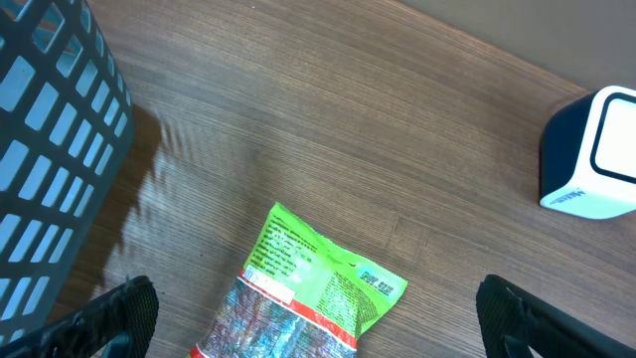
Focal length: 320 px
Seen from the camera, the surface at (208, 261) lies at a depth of 30 cm.
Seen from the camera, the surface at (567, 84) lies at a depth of 44 cm.
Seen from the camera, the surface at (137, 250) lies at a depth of 30 cm.
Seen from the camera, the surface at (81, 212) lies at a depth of 26 cm.
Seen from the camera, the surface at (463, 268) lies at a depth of 34 cm.
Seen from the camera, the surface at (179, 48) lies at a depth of 37 cm.
